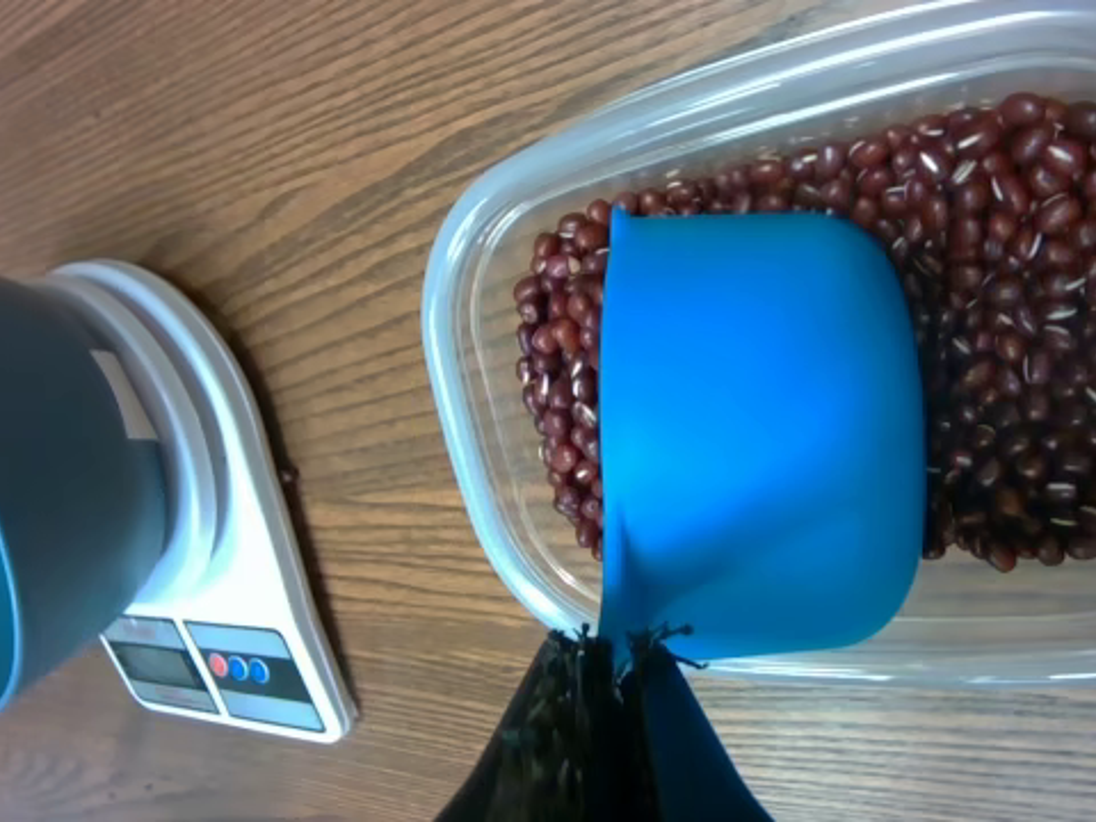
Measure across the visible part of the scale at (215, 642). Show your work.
Real span ≈ 21.9 cm
Edge pixels: (94, 261), (247, 730)
Apparent span = √((247 - 94)² + (730 - 261)²) = 493 px
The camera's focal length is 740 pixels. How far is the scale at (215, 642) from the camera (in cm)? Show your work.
Distance = focal length · real span / apparent span = 740 · 21.9 / 493 = 32.9 cm
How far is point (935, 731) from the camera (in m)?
0.22
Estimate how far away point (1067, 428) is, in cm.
14.2
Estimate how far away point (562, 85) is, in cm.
21.5
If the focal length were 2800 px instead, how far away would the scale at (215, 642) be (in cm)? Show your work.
Distance = focal length · real span / apparent span = 2800 · 21.9 / 493 = 124.4 cm
